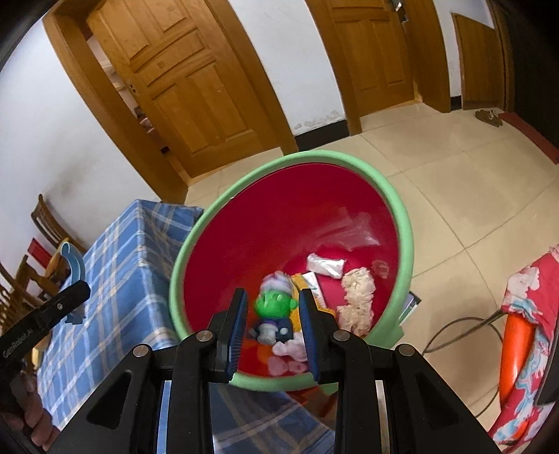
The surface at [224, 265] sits 294 mm from the camera.
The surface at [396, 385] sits 53 mm from the camera.
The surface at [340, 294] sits 371 mm from the camera.
